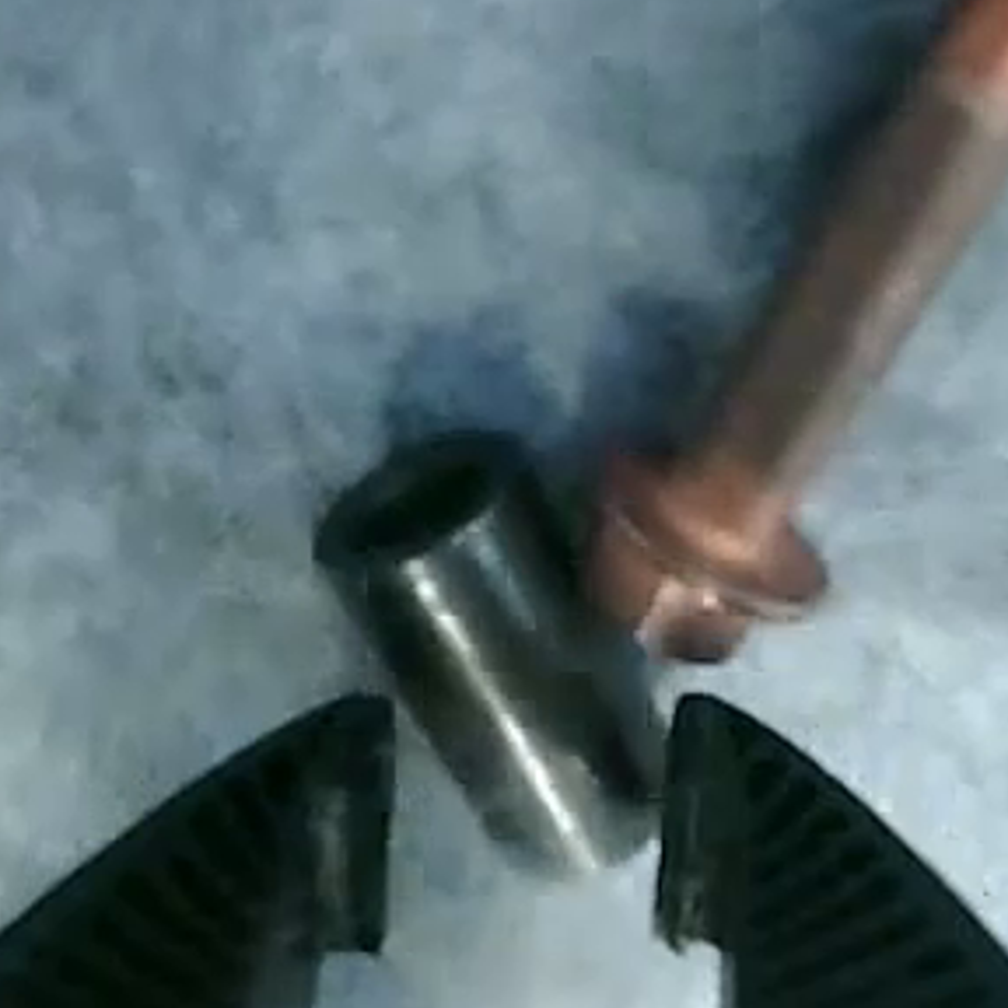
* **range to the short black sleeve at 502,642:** 11.7 cm
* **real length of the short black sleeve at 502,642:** 3.8 cm
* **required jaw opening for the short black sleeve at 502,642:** 1.7 cm
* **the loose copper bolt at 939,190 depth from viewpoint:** 11.1 cm
